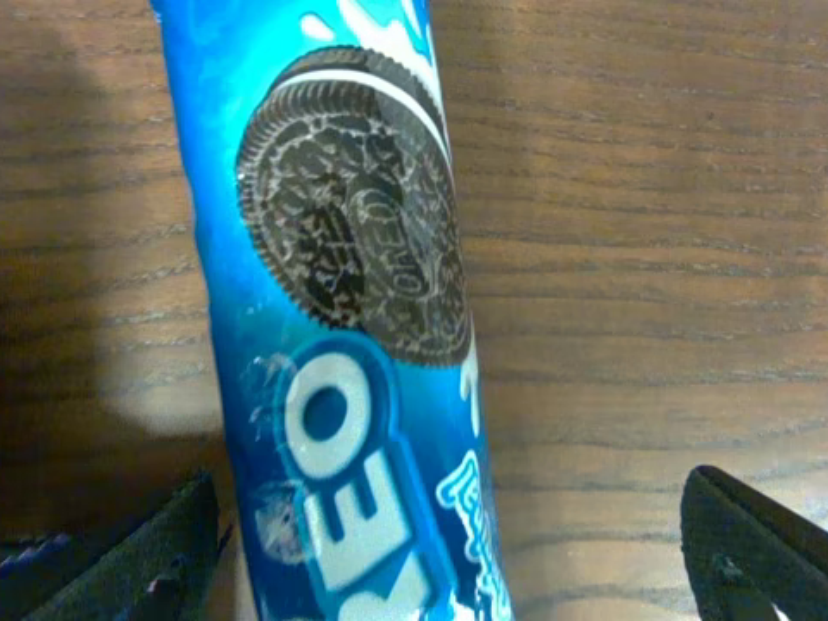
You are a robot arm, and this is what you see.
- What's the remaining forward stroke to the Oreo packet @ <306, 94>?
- About 0.7 cm.
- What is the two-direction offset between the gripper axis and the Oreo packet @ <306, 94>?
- Left by 1.8 cm; up by 6.6 cm.
